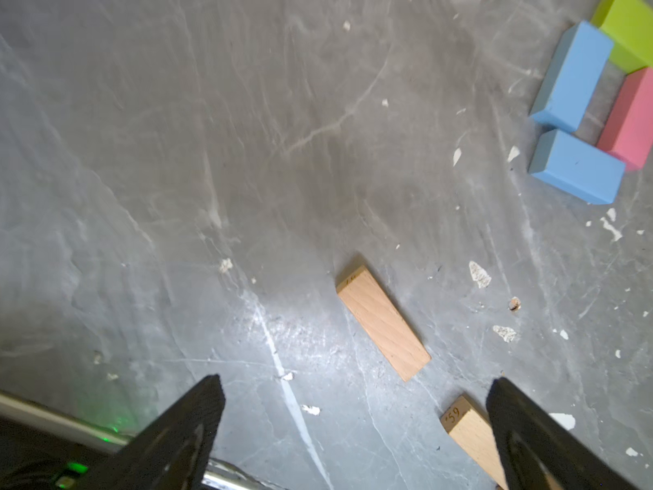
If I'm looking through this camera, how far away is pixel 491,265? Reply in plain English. Around 8 inches.
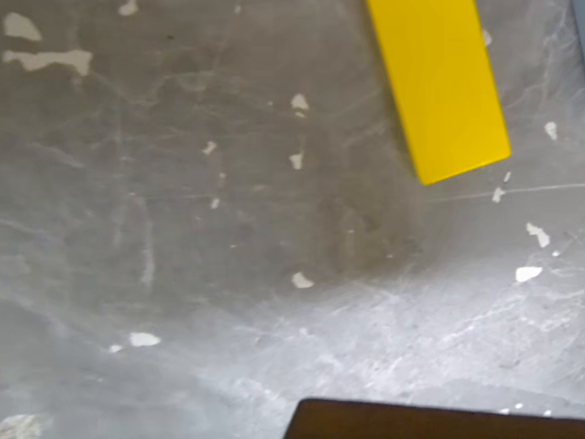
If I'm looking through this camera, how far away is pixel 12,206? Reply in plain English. Around 7 inches.
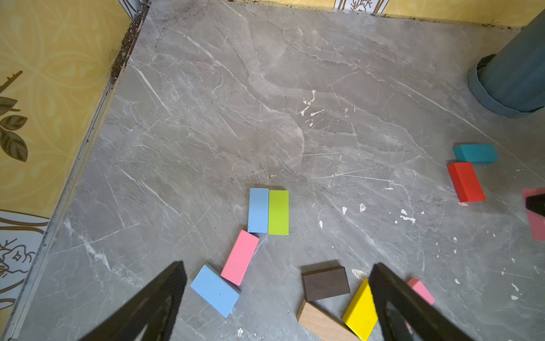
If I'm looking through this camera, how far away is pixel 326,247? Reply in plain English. Around 11 inches.
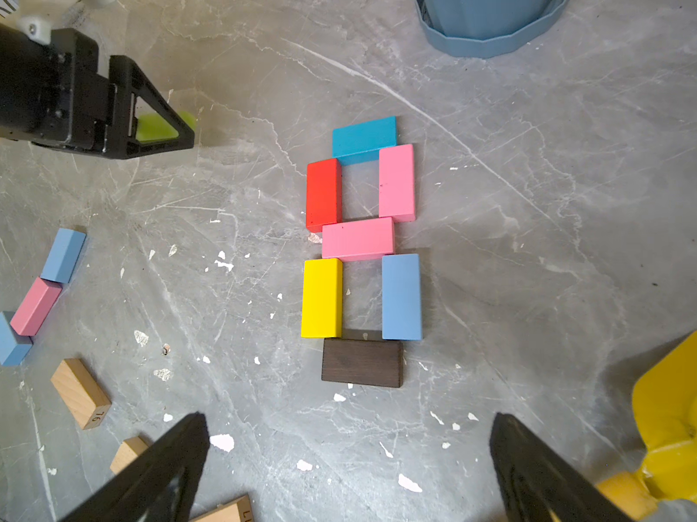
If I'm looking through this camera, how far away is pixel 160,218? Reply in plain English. Around 13 inches.
